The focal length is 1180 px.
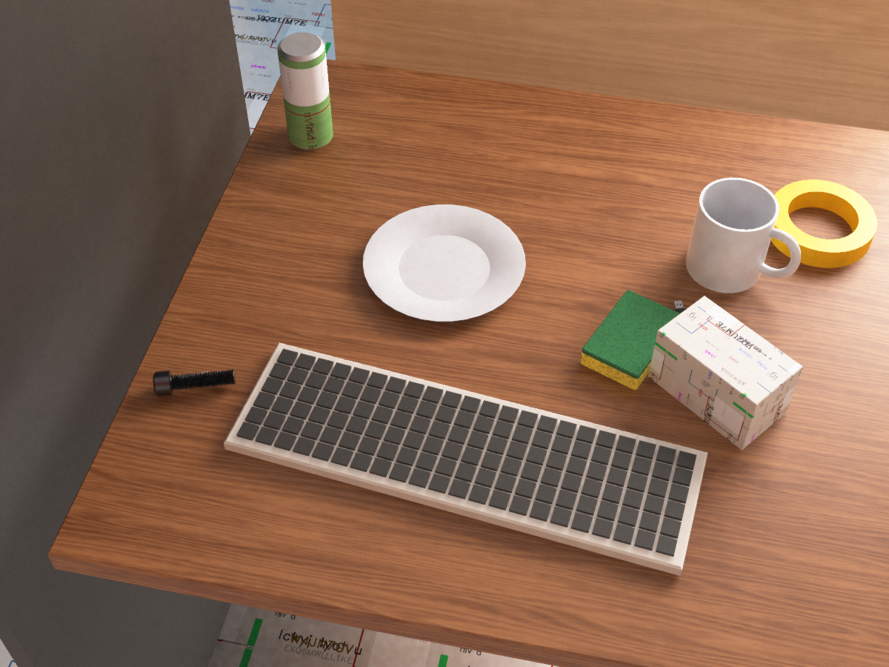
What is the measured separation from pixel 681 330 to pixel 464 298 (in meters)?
0.238

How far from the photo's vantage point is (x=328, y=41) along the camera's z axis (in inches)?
115.58

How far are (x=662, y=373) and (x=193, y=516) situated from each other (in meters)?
0.465

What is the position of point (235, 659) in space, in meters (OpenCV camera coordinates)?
(-0.329, 0.514, 1.871)

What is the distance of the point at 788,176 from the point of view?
1372 mm

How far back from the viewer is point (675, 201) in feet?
4.413

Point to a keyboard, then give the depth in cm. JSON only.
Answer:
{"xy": [474, 456], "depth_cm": 109.6}

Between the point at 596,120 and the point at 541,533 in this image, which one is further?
the point at 596,120

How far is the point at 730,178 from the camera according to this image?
1235 millimetres

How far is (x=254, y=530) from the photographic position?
1.064 meters

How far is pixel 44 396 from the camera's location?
116.6 cm

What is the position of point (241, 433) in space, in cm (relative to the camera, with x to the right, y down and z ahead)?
(-19.0, 9.4, 111.2)

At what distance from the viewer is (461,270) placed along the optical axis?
126.9cm

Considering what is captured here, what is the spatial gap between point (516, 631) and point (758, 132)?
0.724 m

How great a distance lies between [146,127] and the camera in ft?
4.281

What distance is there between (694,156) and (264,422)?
614 mm

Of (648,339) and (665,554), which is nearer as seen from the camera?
(665,554)

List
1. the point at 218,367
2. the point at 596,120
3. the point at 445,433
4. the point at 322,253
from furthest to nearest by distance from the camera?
the point at 596,120
the point at 322,253
the point at 218,367
the point at 445,433
